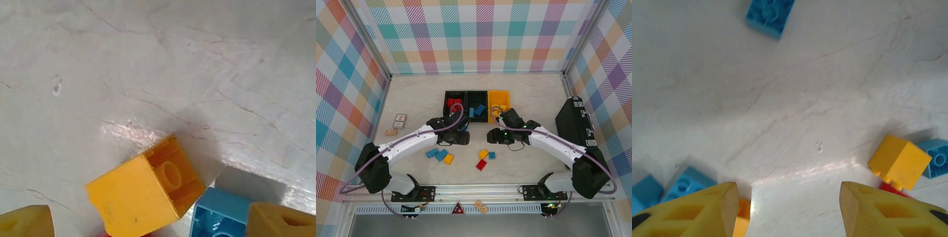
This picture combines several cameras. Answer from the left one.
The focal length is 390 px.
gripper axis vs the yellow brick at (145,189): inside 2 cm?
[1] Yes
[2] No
[2]
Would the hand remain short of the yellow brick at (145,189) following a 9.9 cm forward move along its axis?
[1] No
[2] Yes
[1]
